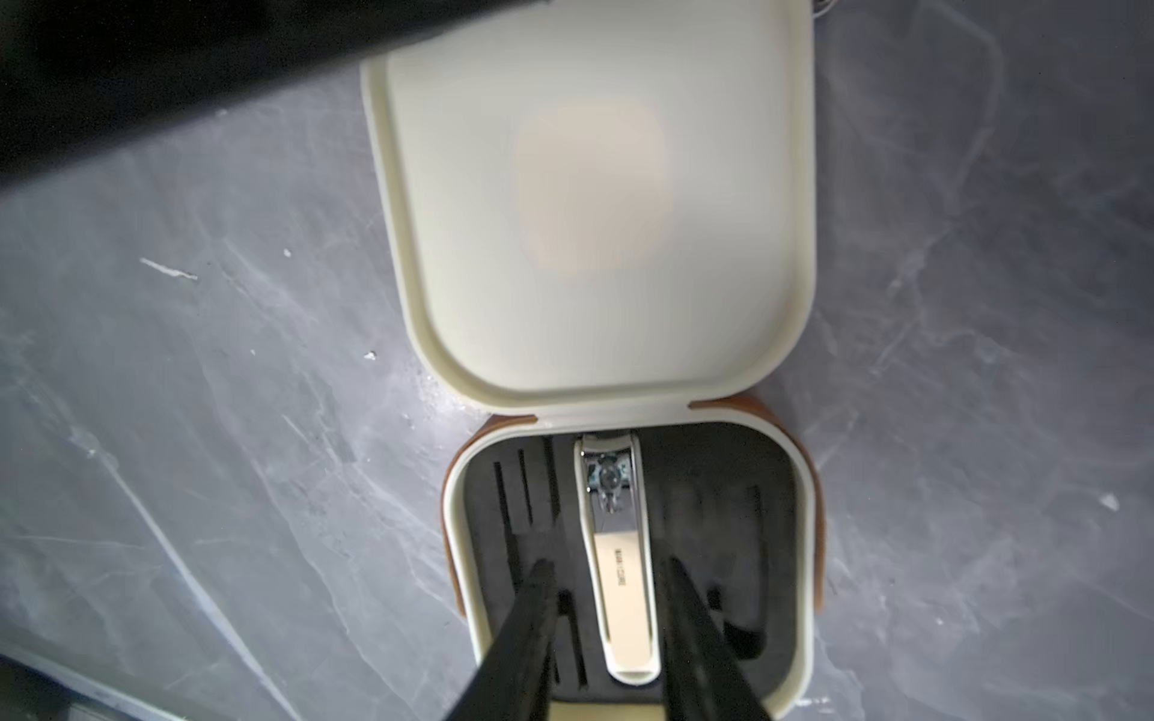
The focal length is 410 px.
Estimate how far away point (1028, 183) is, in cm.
10.7
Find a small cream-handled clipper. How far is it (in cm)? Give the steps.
Location: (610, 484)
Opposite edges: (605, 438), (632, 684)
Apparent size = sqrt((632 - 605)^2 + (684 - 438)^2) = 247 px
True size ≈ 7.8 cm
Depth = focal length * true size / apparent size = 410 * 7.8 / 247 = 12.9 cm
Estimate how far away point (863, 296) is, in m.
0.116
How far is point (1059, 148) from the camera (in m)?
0.104
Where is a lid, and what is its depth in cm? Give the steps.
Location: (595, 136)
Opposite edges: (386, 209), (812, 201)
Apparent size = sqrt((812 - 386)^2 + (209 - 201)^2) = 426 px
True size ≈ 12.0 cm
Depth = focal length * true size / apparent size = 410 * 12.0 / 426 = 11.5 cm
